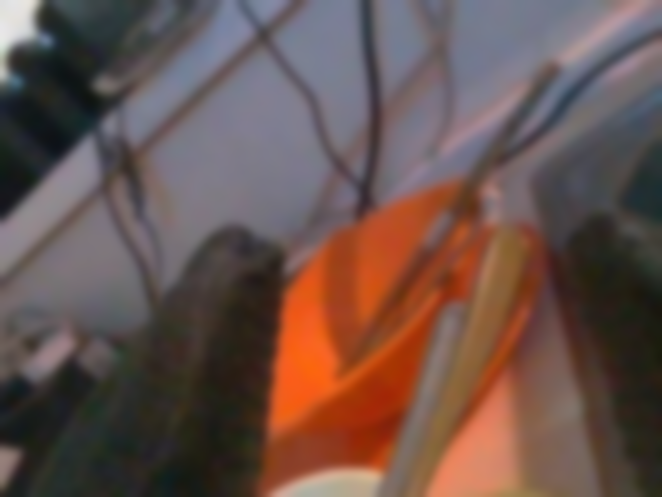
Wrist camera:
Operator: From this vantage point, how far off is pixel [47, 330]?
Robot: roughly 669 mm
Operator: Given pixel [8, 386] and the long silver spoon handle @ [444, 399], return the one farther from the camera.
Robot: pixel [8, 386]
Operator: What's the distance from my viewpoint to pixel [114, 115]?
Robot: roughly 531 mm
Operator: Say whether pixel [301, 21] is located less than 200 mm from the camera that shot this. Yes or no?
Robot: no
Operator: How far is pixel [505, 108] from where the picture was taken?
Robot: roughly 476 mm
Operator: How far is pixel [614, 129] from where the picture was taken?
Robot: roughly 397 mm
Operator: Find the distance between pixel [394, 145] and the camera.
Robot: roughly 504 mm
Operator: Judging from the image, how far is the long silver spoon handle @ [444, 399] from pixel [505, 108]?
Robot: roughly 390 mm
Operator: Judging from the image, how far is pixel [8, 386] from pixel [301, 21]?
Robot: roughly 414 mm
